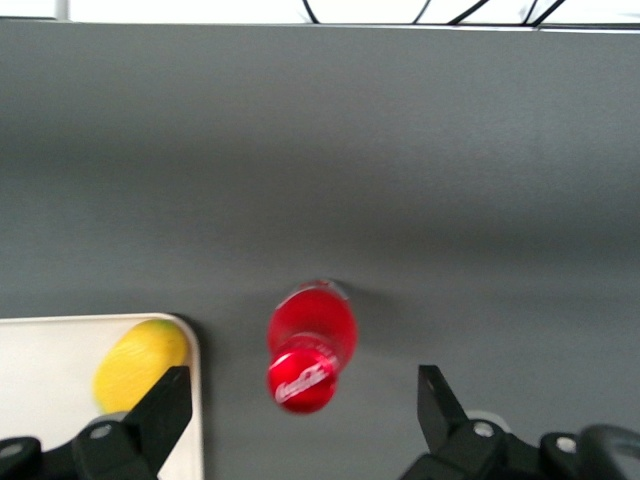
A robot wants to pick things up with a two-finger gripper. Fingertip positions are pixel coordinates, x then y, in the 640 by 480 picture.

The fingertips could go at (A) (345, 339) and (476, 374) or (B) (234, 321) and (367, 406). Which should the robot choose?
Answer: B

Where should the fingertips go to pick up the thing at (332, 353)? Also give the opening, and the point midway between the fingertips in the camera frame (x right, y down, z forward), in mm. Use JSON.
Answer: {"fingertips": [[256, 331], [362, 347]], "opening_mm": 50, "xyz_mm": [-7, 46, 180]}

